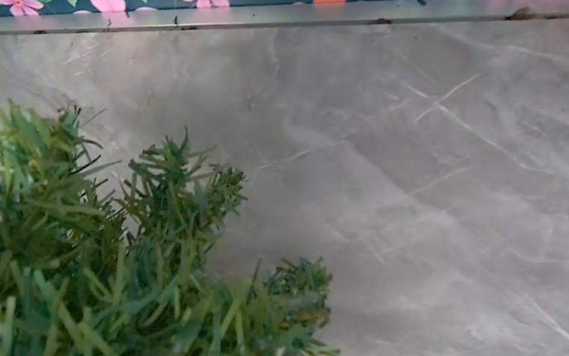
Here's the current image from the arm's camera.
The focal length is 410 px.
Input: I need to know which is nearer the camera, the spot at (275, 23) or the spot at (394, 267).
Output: the spot at (394, 267)
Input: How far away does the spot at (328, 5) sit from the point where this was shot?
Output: about 441 millimeters
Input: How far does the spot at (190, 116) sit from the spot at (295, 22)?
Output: about 141 millimeters
